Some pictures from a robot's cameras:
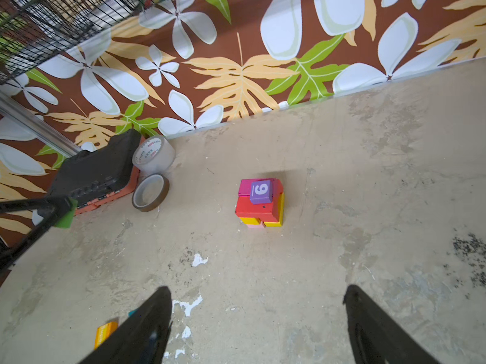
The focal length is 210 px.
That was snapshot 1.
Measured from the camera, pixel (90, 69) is 525 mm away.
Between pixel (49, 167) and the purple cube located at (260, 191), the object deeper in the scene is pixel (49, 167).
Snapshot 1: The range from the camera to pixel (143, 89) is 549 mm.
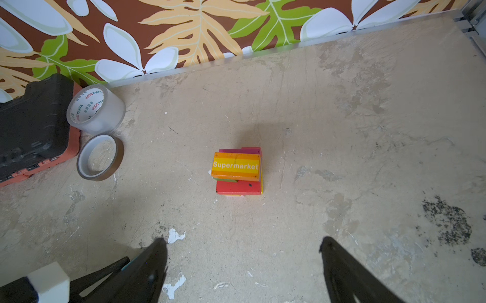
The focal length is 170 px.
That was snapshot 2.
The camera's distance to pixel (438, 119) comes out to 269 mm.
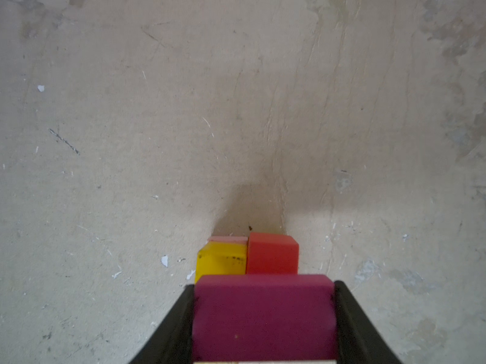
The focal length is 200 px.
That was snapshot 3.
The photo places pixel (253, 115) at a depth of 170 mm.
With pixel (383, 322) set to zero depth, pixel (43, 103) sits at 26 mm.
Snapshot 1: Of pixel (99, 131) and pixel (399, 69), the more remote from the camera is pixel (99, 131).
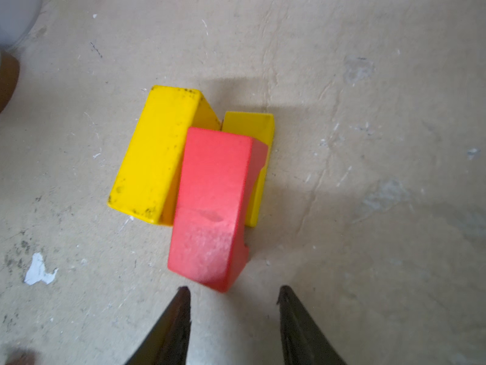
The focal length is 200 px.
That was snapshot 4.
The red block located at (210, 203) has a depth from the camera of 82 mm.
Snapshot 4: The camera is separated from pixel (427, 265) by 93 mm.
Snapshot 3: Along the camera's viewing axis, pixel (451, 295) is 151 mm out.
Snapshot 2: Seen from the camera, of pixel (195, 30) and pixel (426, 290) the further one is pixel (195, 30).
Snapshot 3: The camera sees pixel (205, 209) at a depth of 166 mm.
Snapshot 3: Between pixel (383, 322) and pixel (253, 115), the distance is 185 mm.
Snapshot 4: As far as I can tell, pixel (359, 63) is 123 mm from the camera.
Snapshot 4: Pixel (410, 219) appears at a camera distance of 99 mm.
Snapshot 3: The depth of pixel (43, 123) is 177 mm.
